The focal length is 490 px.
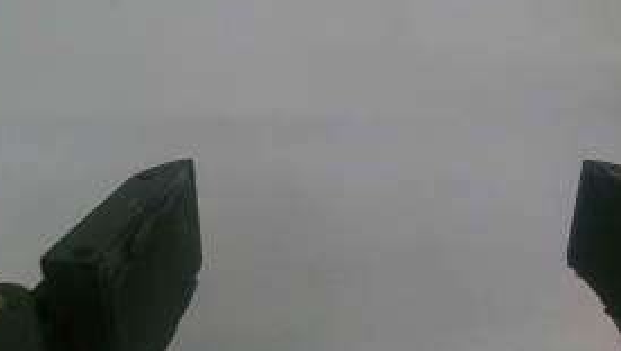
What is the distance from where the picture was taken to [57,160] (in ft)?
0.526

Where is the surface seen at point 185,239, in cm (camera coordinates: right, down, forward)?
(-2.2, 1.2, 8.9)

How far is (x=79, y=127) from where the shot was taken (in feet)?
0.555

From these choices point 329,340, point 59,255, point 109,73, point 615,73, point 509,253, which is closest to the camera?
point 59,255

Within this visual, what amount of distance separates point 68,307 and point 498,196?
149 millimetres

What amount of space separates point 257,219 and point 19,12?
5.16 inches

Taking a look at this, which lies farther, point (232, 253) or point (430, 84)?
point (430, 84)

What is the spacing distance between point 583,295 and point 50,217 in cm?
17.0

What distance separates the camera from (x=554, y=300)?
0.504 ft

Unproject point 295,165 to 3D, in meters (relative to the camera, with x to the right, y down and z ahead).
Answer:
(-0.005, -0.003, 0.171)

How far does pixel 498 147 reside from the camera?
190 mm

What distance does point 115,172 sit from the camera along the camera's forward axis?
16.0cm

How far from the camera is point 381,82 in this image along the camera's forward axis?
0.663 ft

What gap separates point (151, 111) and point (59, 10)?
0.218ft

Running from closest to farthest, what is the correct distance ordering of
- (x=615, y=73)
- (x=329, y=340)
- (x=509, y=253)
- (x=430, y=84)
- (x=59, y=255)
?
(x=59, y=255), (x=329, y=340), (x=509, y=253), (x=430, y=84), (x=615, y=73)

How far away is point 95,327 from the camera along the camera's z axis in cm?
6.6

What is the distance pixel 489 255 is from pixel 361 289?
0.154ft

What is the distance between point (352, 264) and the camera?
15.2 cm

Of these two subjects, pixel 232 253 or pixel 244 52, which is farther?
pixel 244 52

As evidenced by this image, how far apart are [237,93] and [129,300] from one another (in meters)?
0.127

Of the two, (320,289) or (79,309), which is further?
(320,289)

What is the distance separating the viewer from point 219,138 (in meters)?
0.174

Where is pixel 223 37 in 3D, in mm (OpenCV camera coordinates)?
(-36, -57, 204)
